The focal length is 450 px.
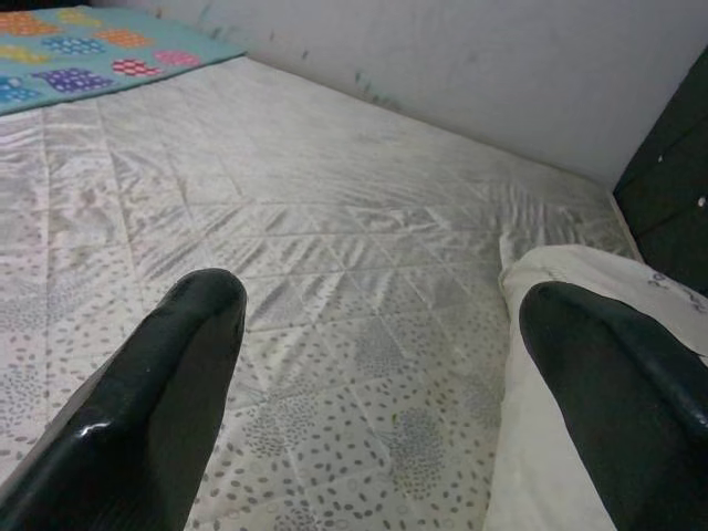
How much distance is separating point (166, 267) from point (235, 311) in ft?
1.852

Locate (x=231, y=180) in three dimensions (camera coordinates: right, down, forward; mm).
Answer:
(-236, -154, 827)

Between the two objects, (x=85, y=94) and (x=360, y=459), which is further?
(x=85, y=94)

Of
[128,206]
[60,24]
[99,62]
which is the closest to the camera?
[128,206]

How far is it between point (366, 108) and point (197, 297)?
4.467 feet

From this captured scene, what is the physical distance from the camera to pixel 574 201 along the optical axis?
1174mm

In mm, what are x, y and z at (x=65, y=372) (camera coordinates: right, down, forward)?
(-298, 109, 453)

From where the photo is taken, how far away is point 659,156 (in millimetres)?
1122

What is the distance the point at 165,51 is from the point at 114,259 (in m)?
0.943

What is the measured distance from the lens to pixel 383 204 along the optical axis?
0.908 metres

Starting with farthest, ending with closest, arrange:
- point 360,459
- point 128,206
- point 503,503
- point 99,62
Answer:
point 99,62 → point 128,206 → point 360,459 → point 503,503

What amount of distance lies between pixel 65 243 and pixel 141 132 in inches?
14.96

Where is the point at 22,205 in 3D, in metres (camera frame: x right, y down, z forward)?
(-0.483, -0.085, 0.641)

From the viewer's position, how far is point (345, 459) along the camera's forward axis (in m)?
0.457

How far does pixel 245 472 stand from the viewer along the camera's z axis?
0.419 m

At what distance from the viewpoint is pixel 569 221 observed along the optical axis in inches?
42.25

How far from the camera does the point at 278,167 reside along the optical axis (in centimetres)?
91.4

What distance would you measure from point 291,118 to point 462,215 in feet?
1.661

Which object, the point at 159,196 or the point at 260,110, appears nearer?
the point at 159,196

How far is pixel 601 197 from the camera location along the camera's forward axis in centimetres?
124.8

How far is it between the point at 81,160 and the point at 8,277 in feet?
1.008

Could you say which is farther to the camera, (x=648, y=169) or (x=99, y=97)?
(x=648, y=169)

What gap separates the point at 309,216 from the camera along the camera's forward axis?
79.9 centimetres
